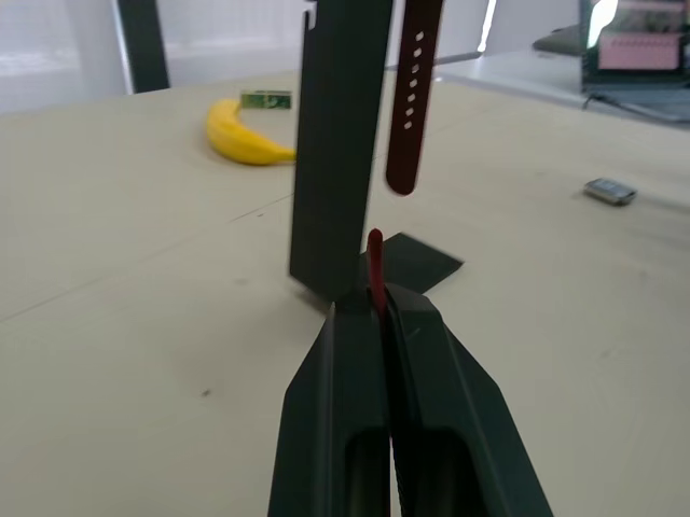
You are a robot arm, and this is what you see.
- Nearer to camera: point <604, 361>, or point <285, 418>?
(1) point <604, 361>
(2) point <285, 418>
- 2
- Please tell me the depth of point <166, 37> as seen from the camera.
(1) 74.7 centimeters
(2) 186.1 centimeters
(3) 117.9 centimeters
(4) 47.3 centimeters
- 1
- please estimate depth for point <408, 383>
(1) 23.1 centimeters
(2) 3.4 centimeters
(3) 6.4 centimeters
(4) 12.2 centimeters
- 3
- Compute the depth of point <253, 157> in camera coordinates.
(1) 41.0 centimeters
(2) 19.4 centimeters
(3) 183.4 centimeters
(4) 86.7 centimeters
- 1
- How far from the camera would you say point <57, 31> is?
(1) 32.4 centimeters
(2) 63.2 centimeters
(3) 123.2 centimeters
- 2
